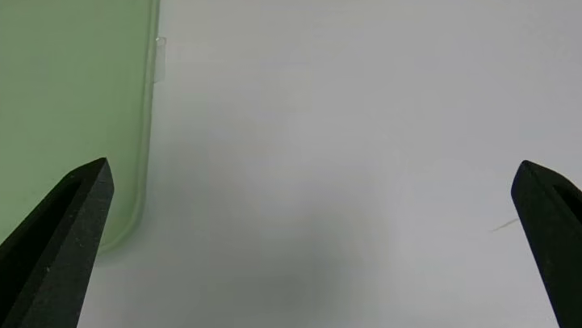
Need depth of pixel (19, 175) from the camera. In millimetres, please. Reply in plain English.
303mm or so.
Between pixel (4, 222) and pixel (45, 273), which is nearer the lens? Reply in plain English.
Pixel (45, 273) is in front.
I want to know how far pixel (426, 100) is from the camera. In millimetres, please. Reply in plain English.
It's about 306mm away.
